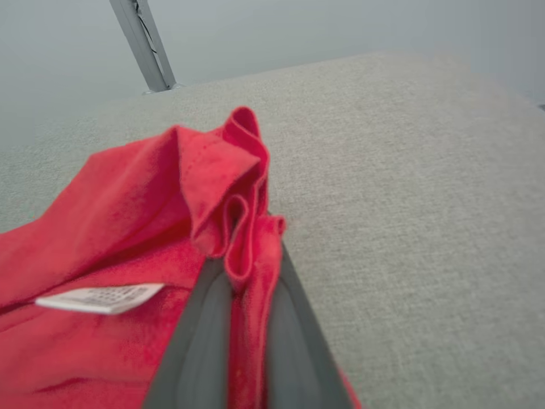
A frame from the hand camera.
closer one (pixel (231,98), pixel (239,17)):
Pixel (231,98).
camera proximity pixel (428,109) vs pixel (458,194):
Pixel (458,194).
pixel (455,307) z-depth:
5 inches.
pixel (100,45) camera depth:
20 inches.
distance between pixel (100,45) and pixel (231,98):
17 inches.
